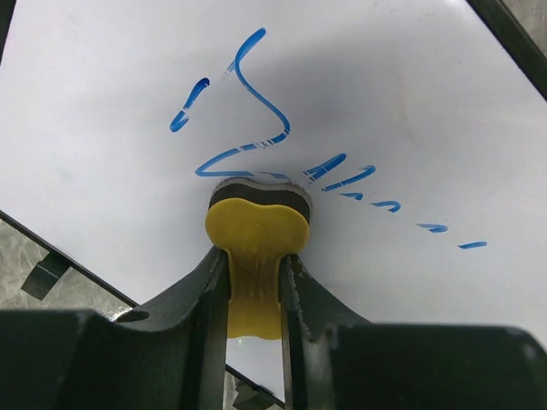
Which is nearer in depth, pixel (255, 268) or pixel (176, 382)?
pixel (176, 382)
Which is nearer in depth, the yellow eraser seen at (256, 240) or pixel (252, 395)?
the yellow eraser seen at (256, 240)
Which is nearer in depth, pixel (307, 185) or pixel (89, 290)?
pixel (307, 185)
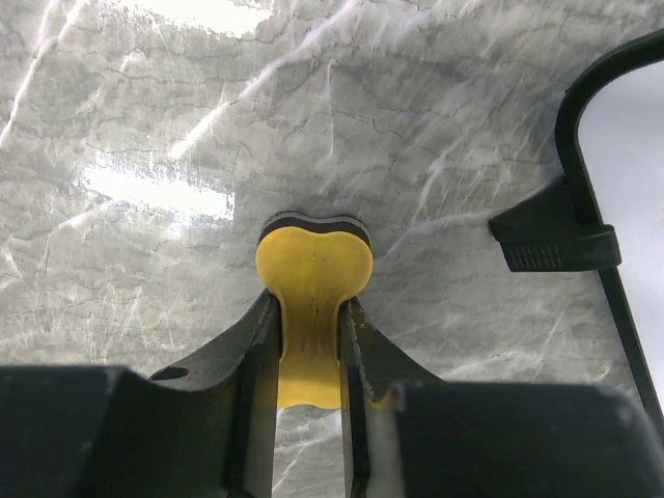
Which is nearer in depth, pixel (619, 275) or pixel (573, 88)?
pixel (573, 88)
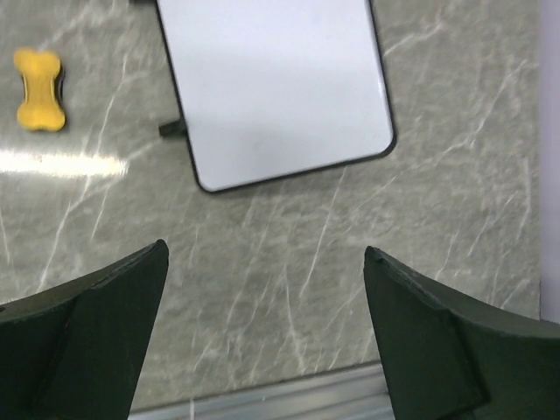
Which is nearer in depth, the yellow eraser seen at (40, 89) or pixel (131, 269)?
pixel (131, 269)
